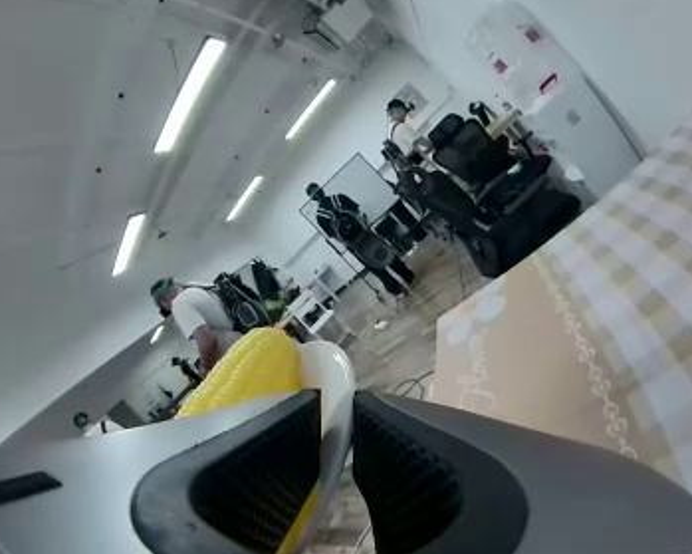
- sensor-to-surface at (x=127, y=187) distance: 2.20 m
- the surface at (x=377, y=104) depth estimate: 2.82 m
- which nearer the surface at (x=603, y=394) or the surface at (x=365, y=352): the surface at (x=603, y=394)
